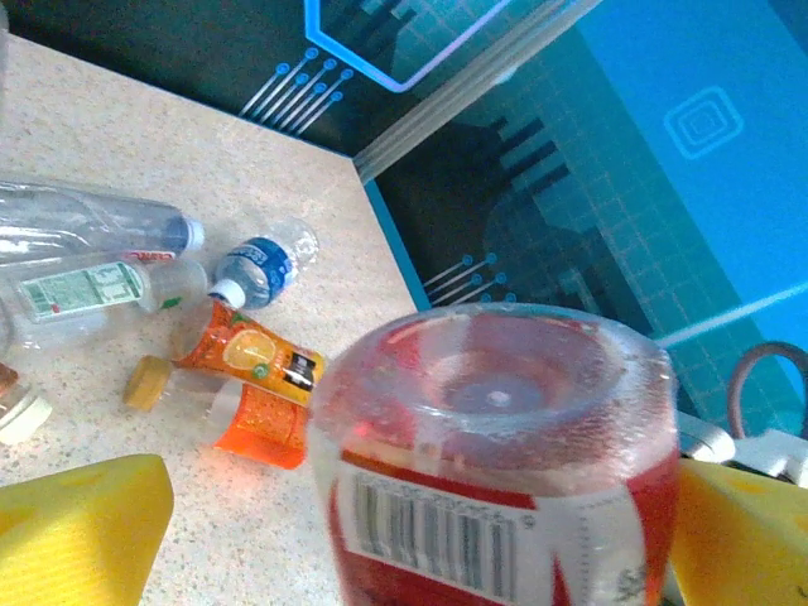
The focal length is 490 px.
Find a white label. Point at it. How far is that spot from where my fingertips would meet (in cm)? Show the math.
Where the fingertips would meet: pixel (410, 482), depth ≈ 9.3 cm
White label: pixel (107, 284), depth ≈ 34.4 cm
Ahead = object depth - fingertip depth = 34.4 - 9.3 = 25.1 cm
Right of the fingertips ≈ -21.0 cm
Down from the fingertips ≈ -4.7 cm
Straight-line distance = √(ahead² + right² + down²) = √(25.1² + (-21.0)² + (-4.7)²) = 33.1 cm
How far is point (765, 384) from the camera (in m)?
0.617
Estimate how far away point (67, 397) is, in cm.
34.5
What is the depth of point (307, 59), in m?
0.644
